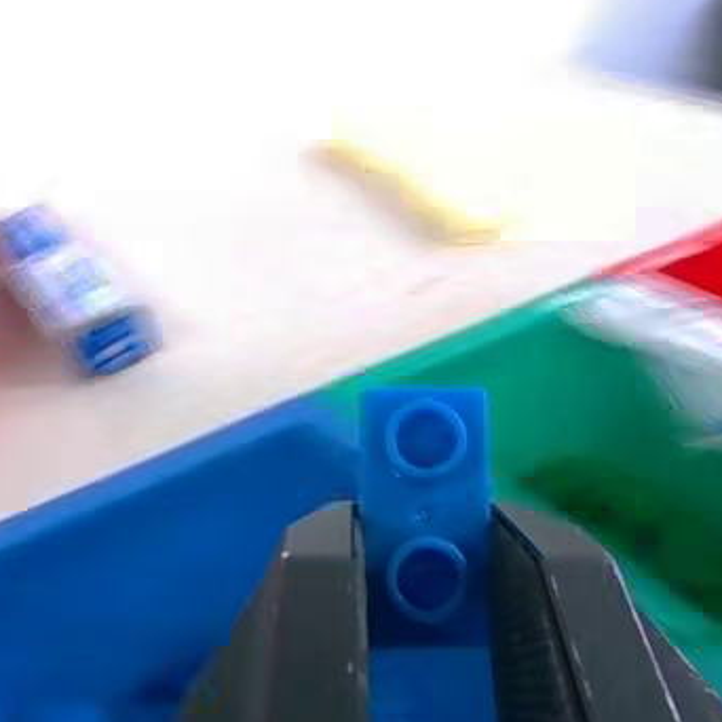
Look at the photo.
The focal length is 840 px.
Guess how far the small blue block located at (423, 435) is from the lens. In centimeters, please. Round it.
9 cm.

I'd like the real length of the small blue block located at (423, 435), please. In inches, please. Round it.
1 in.

